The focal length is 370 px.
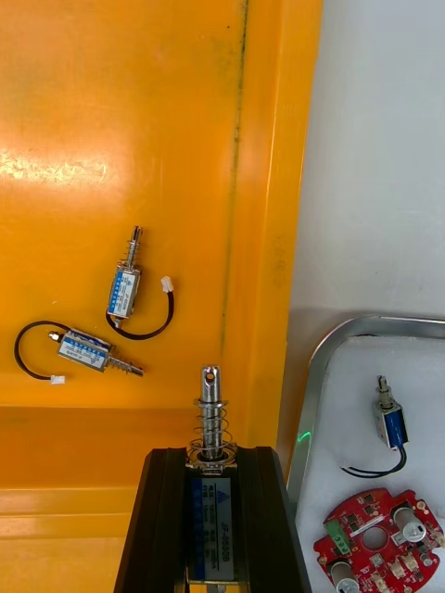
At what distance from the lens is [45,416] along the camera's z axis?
9.10 inches

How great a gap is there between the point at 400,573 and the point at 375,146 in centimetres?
30.3

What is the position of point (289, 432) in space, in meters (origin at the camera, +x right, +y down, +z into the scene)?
(0.053, 0.101, 0.253)

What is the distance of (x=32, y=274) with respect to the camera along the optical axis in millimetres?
218

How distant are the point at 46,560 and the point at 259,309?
25.0 cm

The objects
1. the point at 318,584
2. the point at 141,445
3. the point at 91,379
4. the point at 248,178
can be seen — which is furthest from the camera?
the point at 318,584

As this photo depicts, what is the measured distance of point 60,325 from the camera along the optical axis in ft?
0.73

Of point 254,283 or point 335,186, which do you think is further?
point 335,186

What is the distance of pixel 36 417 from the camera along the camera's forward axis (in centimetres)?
23.0

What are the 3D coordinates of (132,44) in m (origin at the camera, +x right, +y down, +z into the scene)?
(-0.045, -0.134, 0.198)

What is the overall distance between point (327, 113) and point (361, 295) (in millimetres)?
115

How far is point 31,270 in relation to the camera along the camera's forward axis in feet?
0.71

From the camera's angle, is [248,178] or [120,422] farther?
[120,422]

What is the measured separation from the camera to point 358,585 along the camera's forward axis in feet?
0.84

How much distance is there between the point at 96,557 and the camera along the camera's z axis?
0.857 ft

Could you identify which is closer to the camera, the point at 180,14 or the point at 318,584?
the point at 180,14

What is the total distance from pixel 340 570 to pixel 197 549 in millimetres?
245

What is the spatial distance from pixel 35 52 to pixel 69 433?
216 mm

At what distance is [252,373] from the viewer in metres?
0.17

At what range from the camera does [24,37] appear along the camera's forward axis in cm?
19.3

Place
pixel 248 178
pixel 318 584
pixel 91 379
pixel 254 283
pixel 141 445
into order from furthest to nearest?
pixel 318 584 > pixel 91 379 > pixel 141 445 > pixel 248 178 > pixel 254 283

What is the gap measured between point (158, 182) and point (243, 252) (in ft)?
0.22

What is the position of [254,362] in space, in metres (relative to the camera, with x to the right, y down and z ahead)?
(0.019, 0.035, 0.171)
